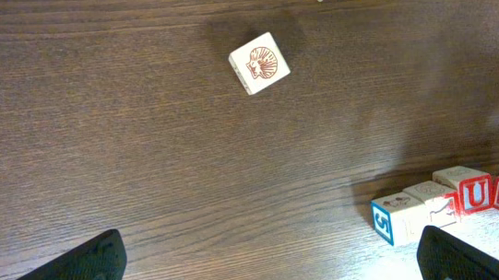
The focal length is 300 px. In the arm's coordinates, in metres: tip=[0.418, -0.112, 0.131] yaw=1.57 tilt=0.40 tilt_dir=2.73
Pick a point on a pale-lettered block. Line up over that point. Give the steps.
Pale-lettered block: at (398, 211)
Where the gripper would land: (242, 166)
Gap right in the picture ≈ 0.116 m
Gap up in the picture ≈ -0.032 m
Picture right, in the arm's axes = (cos(yaw), sin(yaw)) = (cos(1.57), sin(1.57)) = (0.001, 1.000)
Picture up, in the arm's axes = (-sin(yaw), cos(yaw)) = (-1.000, 0.001)
Move = gap right × picture right + gap up × picture up = 0.116 × (0.001, 1.000) + (-0.032) × (-1.000, 0.001) = (0.032, 0.116) m
New position = tip + move = (0.418, -0.112) + (0.032, 0.116) = (0.450, 0.004) m
Length of the move = √(0.032² + 0.116²) = 0.120 m
Lined up already (within 0.02 m)? 0.120 ≥ 0.02, so no
